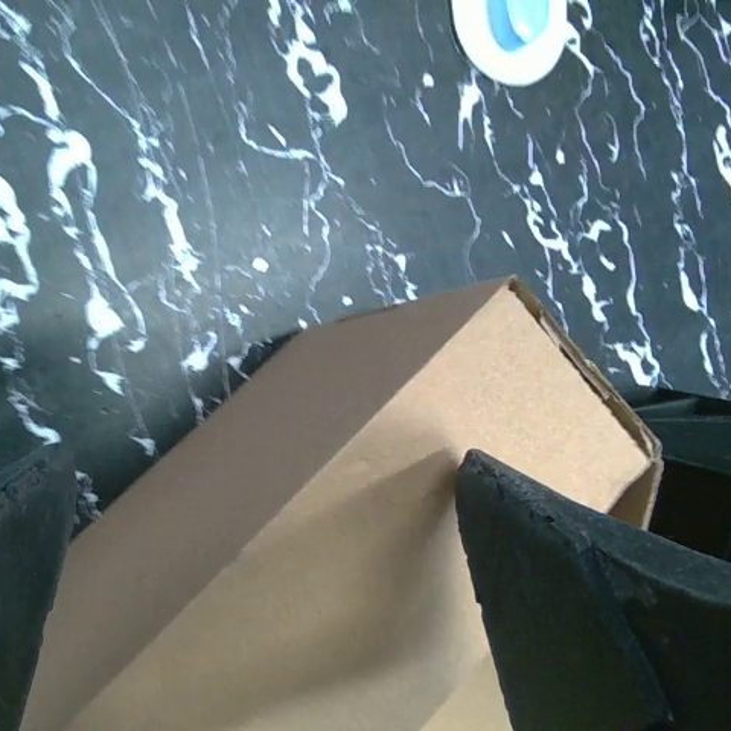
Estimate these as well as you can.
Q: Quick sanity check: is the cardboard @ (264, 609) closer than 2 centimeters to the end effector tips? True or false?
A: False
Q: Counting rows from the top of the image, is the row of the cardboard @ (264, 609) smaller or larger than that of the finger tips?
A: Larger
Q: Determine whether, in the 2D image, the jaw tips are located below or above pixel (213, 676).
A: Above
